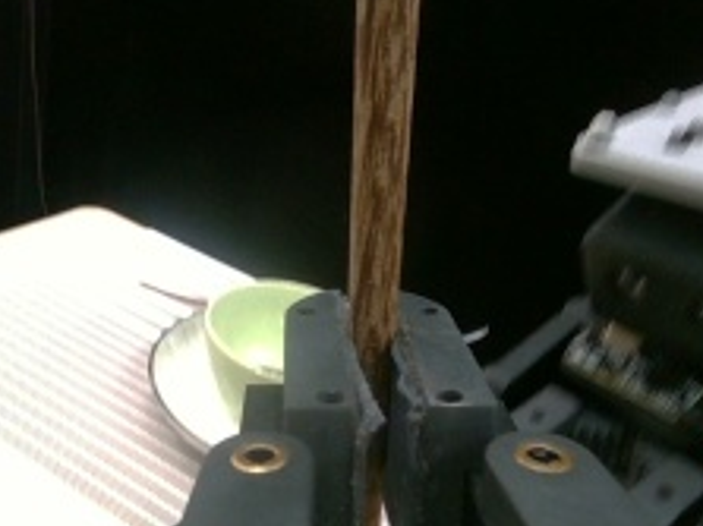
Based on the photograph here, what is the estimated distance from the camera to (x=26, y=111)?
1.500 metres

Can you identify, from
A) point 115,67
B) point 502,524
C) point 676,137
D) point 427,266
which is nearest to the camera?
point 502,524

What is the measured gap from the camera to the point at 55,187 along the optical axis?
1.623 m

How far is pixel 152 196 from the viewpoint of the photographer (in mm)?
1516

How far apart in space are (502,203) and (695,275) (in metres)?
1.099

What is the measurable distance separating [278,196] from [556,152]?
1.748 feet

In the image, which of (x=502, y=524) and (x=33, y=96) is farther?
(x=33, y=96)

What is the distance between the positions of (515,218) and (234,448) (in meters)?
1.181

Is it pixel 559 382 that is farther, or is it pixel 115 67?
pixel 115 67

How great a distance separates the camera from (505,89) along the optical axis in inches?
45.89

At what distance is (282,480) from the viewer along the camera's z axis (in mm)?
66

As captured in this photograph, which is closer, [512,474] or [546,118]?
[512,474]

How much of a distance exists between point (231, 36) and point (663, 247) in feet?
4.288

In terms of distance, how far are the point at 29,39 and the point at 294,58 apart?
0.596m

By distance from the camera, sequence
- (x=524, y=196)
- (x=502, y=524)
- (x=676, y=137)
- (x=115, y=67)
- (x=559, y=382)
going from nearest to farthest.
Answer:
(x=502, y=524) → (x=676, y=137) → (x=559, y=382) → (x=524, y=196) → (x=115, y=67)

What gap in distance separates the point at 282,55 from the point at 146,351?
36.13 inches

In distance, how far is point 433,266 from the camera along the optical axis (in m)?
1.296

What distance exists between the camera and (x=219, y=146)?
4.632ft

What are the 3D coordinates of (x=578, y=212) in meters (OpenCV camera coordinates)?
(0.372, -0.081, 1.166)

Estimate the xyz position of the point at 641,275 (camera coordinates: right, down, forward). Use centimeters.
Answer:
(5.9, 0.3, 14.5)

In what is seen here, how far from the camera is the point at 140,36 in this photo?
1.424m

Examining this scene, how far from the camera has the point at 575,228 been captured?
1175 mm

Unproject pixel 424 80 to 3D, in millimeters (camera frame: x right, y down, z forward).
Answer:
(122, -314, 1216)
